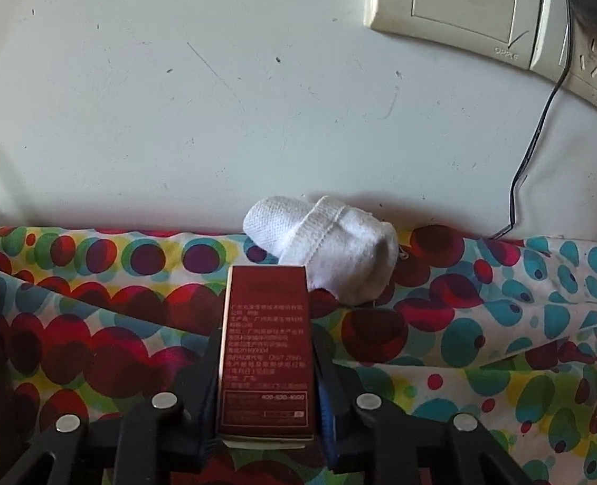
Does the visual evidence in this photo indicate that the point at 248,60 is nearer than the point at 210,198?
Yes

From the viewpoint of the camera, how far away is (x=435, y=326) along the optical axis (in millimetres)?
139

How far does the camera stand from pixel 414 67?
4.91 inches

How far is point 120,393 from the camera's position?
0.11 meters

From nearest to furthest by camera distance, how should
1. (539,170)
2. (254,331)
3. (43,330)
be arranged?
(254,331), (43,330), (539,170)

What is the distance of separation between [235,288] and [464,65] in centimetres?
14.1

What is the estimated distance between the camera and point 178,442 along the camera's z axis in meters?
0.06

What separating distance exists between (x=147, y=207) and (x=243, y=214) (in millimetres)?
58

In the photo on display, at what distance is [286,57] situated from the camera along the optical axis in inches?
4.86

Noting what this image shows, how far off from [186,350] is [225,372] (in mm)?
46

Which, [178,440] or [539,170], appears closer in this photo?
[178,440]

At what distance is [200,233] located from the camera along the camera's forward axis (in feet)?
0.62

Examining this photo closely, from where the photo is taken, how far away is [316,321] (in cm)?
14.5

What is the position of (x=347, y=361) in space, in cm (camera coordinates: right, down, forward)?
(2.1, 4.9, 12.7)

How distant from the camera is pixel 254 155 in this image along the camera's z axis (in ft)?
0.52

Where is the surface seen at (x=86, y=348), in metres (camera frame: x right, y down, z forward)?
(-0.095, 0.048, 0.119)

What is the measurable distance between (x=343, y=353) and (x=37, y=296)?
15.8 centimetres
